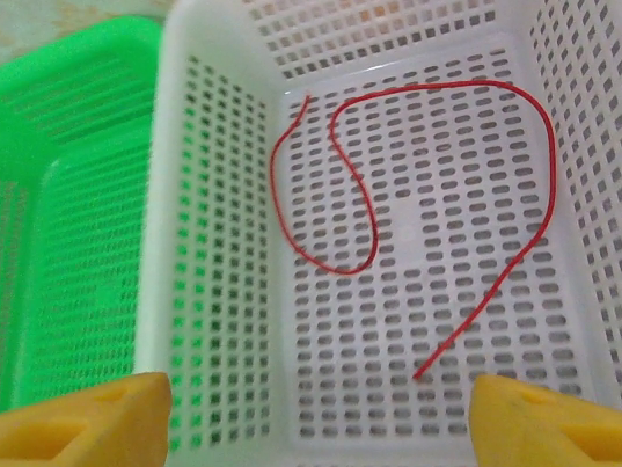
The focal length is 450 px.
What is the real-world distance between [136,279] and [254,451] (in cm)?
18.2

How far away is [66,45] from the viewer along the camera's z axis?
1.172 feet

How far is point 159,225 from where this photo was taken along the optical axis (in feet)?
0.852

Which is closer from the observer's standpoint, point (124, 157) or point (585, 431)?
point (585, 431)

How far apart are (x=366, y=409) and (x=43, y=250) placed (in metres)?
0.341

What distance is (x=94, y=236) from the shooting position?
0.415 m

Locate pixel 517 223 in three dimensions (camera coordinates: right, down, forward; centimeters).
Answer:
(12.9, -0.6, 27.9)

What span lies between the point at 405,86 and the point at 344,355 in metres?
0.200

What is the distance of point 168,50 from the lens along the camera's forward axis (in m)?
0.297

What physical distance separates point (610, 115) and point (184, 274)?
238mm

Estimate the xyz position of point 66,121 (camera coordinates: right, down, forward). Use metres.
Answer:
(-0.228, -0.105, 0.423)

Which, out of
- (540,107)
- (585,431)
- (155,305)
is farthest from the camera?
(540,107)

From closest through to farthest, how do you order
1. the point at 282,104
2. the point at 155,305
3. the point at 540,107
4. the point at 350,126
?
the point at 155,305, the point at 540,107, the point at 350,126, the point at 282,104

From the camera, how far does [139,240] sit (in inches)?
15.60

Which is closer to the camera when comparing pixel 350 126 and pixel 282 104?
pixel 350 126

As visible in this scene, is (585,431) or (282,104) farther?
(282,104)

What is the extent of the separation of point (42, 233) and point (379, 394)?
357mm

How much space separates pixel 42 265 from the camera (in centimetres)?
43.0

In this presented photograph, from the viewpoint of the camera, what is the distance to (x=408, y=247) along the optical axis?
301 millimetres

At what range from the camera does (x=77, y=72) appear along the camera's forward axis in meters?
0.372

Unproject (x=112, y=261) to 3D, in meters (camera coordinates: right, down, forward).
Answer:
(-0.173, 0.024, 0.399)

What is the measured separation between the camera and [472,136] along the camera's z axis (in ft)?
1.004

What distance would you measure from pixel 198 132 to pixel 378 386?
199 millimetres
